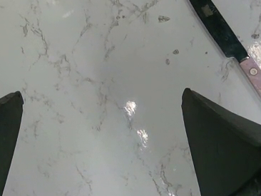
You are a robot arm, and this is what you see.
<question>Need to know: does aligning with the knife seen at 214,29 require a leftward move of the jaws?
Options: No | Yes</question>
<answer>No</answer>
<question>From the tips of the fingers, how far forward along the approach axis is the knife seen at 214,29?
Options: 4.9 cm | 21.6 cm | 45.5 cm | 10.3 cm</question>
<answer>10.3 cm</answer>
